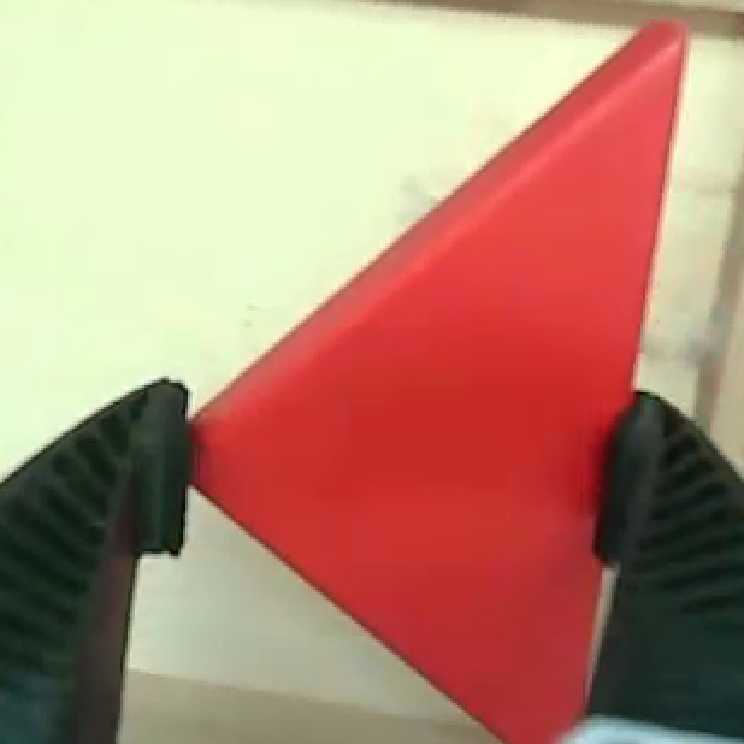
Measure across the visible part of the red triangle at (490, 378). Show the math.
Real span ≈ 3.9 cm
Edges: (274, 344), (628, 400)
Apparent span = sqrt((628 - 274)^2 + (400 - 344)^2) = 358 px
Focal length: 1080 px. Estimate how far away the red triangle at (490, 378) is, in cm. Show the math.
Depth = focal length * real span / apparent span = 1080 * 3.9 / 358 = 11.8 cm
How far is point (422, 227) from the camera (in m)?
0.116
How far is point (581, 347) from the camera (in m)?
0.115
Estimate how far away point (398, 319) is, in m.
0.113
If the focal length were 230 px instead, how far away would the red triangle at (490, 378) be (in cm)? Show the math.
Depth = focal length * real span / apparent span = 230 * 3.9 / 358 = 2.5 cm
